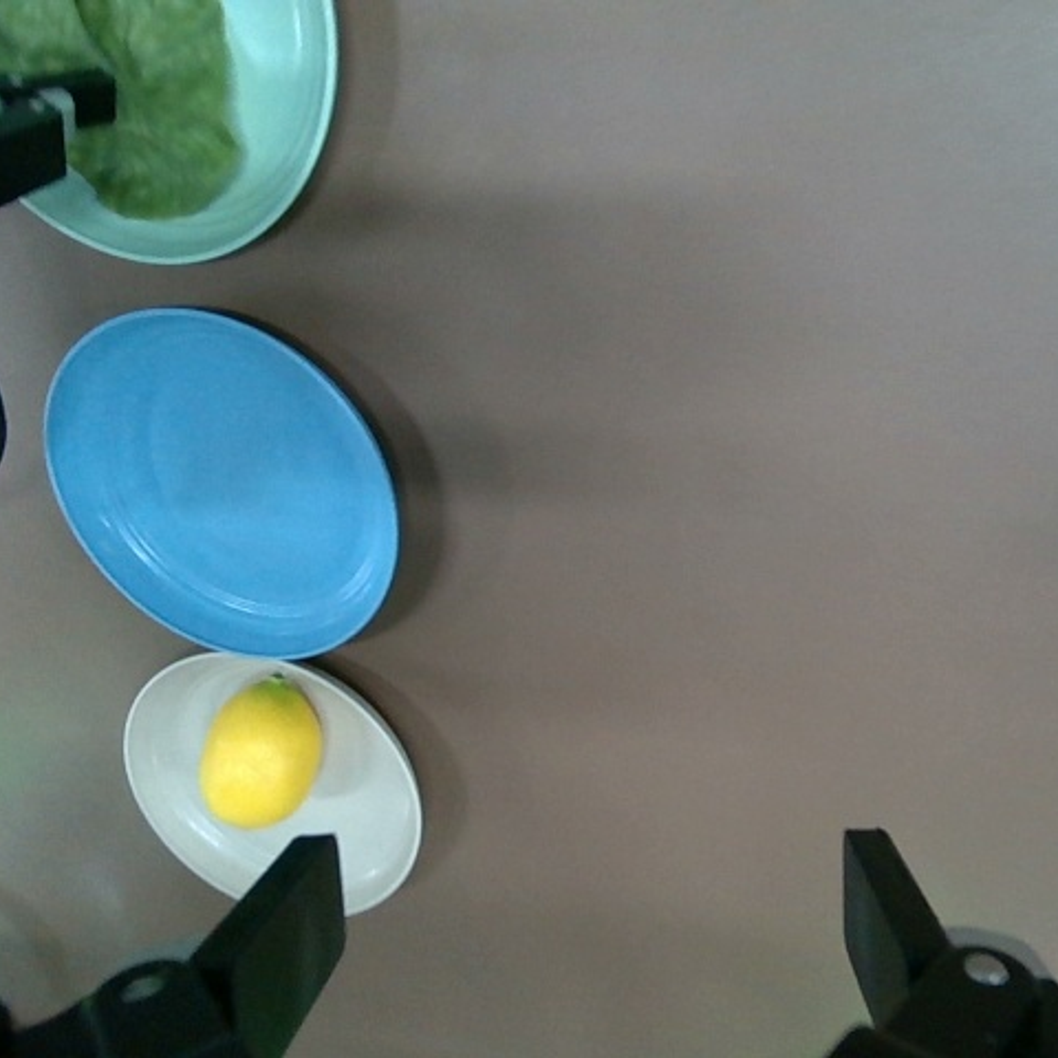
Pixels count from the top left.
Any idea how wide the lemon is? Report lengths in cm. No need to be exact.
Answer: roughly 6 cm
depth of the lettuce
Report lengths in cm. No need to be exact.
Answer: I'd estimate 37 cm.
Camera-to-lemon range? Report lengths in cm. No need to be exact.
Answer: It's 48 cm away.
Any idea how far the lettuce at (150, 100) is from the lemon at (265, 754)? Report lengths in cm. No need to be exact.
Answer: I get 34 cm.
